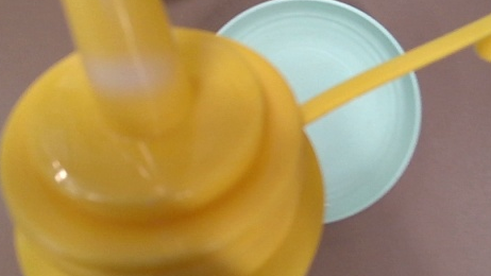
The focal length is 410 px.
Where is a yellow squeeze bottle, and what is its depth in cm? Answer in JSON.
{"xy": [161, 177], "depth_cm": 6.7}
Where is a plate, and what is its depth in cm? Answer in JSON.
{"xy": [319, 41], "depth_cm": 34.2}
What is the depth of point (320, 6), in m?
0.319
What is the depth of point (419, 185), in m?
0.379
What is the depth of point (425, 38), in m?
0.335
